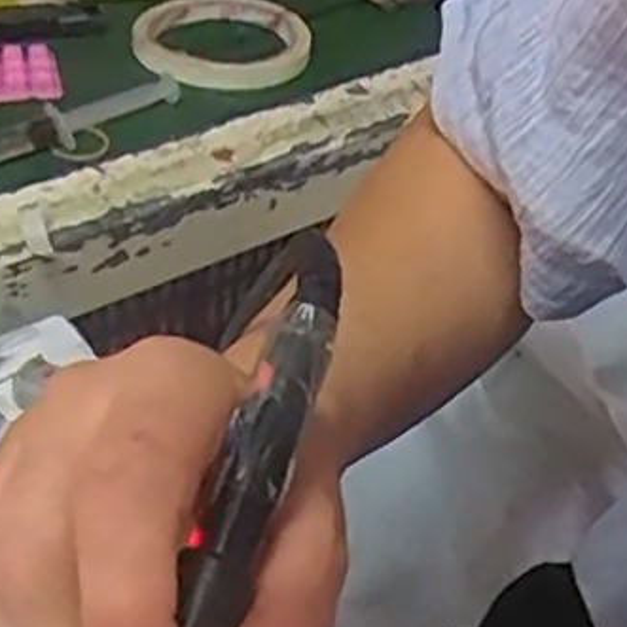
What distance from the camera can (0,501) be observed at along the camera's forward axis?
8.24 inches

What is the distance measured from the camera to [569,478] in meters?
0.746

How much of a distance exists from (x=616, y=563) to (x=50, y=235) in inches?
10.69

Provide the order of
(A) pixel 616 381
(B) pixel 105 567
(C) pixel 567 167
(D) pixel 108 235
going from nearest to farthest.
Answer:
(B) pixel 105 567
(C) pixel 567 167
(D) pixel 108 235
(A) pixel 616 381

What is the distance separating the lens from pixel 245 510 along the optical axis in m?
0.214

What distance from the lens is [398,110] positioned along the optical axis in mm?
570

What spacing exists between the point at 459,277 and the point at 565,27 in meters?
0.096

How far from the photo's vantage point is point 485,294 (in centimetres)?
40.4

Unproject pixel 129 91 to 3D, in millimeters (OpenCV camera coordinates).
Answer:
(-95, -114, 552)

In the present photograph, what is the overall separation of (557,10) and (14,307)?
247 millimetres

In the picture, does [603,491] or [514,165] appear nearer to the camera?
[514,165]

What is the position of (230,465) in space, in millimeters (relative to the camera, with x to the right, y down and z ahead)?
(-17, 31, 219)

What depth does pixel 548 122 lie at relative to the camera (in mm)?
358

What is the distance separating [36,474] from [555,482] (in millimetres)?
591

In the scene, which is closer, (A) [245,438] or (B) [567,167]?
(A) [245,438]

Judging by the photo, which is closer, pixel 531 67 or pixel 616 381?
pixel 531 67

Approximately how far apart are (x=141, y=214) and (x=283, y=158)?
0.266ft

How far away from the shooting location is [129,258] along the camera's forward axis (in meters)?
0.486

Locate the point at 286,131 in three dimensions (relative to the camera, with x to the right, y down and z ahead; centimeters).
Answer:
(-1.4, -8.9, 53.8)

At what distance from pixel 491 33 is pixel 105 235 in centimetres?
18.8

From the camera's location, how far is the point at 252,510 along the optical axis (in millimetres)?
215

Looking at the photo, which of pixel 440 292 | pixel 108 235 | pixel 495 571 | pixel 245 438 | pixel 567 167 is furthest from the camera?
pixel 495 571

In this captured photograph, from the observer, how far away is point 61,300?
470 millimetres
